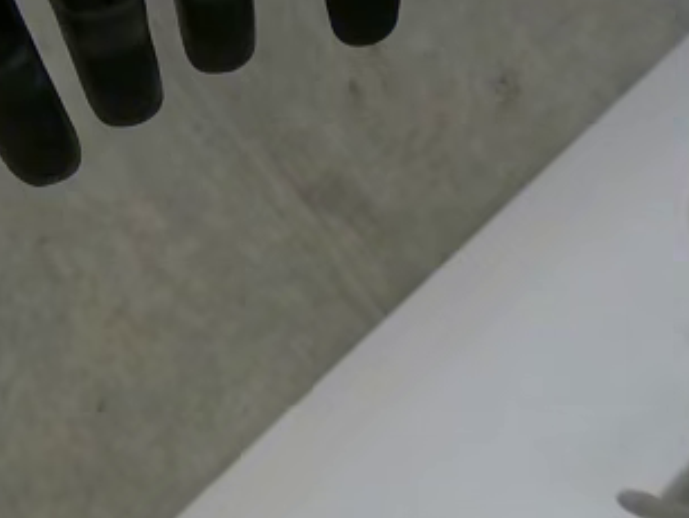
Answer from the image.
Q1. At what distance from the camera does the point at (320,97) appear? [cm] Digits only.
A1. 71.2

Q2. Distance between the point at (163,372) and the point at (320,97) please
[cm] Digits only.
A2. 24.5

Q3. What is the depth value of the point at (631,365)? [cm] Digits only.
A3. 38.9

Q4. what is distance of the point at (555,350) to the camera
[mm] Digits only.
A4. 453

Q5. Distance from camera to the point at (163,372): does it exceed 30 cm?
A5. Yes.

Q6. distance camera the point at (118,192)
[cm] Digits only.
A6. 65.7

